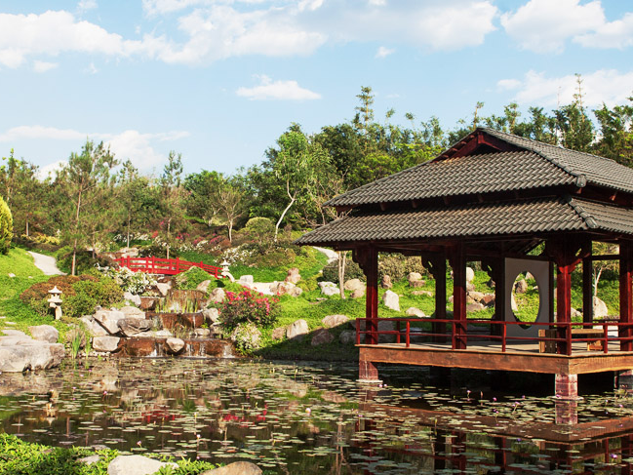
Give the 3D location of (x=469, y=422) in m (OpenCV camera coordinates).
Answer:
(2.14, 2.59, 10.93)

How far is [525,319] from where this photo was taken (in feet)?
83.3

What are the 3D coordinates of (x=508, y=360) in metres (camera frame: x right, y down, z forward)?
(3.31, 2.11, 13.42)

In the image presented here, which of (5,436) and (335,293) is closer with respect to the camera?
(5,436)

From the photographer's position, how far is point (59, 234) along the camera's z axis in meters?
34.2

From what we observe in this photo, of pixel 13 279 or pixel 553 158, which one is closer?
pixel 553 158

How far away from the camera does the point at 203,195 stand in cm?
4801

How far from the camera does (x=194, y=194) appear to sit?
4885 centimetres

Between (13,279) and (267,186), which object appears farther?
(267,186)

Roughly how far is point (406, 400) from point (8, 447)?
7658 mm

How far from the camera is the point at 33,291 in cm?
2487

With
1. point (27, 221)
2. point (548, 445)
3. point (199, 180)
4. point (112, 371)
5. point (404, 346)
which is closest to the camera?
point (548, 445)

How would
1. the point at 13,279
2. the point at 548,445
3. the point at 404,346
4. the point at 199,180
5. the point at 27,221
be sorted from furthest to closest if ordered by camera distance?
1. the point at 199,180
2. the point at 27,221
3. the point at 13,279
4. the point at 404,346
5. the point at 548,445

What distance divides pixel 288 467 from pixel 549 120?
49358 mm

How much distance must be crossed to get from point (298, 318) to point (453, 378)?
10814 mm

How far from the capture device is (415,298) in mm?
30873

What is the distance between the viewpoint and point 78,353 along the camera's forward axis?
72.0 ft

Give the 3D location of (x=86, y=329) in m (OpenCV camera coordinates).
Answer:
(-6.82, 2.72, 23.64)

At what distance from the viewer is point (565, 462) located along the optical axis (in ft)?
26.9

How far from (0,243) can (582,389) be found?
27.8 meters

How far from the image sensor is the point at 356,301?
1132 inches

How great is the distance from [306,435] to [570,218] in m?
5.99

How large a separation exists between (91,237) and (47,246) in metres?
11.1
